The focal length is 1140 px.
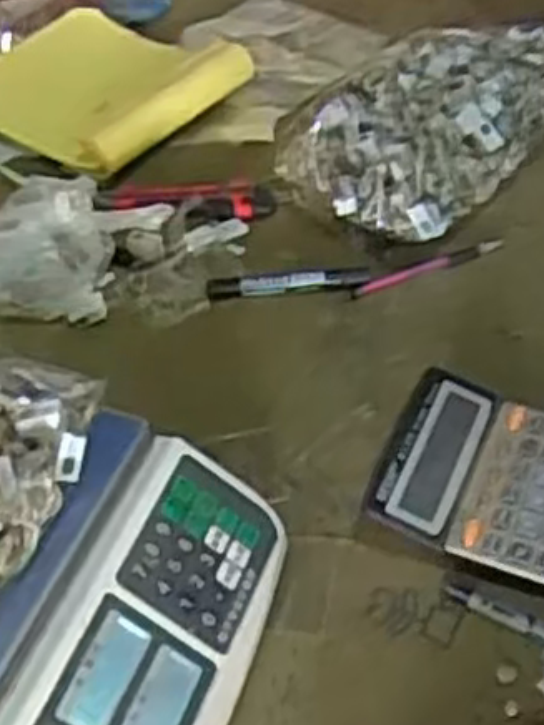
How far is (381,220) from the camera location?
896 millimetres

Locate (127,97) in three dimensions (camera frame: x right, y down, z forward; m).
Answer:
(-0.134, -0.247, 1.079)

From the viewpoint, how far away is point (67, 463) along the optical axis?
62.3cm

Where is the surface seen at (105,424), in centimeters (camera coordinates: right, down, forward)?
(-9.5, 3.6, 65.9)

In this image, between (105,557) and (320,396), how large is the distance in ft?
0.81

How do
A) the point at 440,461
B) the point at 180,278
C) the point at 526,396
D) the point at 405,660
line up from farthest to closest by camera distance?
the point at 180,278
the point at 526,396
the point at 440,461
the point at 405,660

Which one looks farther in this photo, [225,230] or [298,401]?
[225,230]

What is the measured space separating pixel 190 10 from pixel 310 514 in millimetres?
695

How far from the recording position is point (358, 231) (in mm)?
920

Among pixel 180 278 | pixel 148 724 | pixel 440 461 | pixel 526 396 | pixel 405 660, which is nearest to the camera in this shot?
pixel 148 724

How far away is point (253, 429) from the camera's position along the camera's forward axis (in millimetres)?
797

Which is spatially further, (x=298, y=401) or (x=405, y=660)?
(x=298, y=401)

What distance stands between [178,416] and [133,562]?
19.1 cm

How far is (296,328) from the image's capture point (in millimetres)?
873

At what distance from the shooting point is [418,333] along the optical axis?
0.86m

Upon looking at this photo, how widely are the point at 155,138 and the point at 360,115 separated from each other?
21.3 centimetres

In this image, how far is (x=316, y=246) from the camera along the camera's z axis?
3.031 feet

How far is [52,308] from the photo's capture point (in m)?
0.89

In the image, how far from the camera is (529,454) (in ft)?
2.39

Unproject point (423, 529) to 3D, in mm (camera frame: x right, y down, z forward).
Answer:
(93, 103, 690)

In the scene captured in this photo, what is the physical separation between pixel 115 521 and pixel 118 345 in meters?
0.26

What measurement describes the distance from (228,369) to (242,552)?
0.20 meters
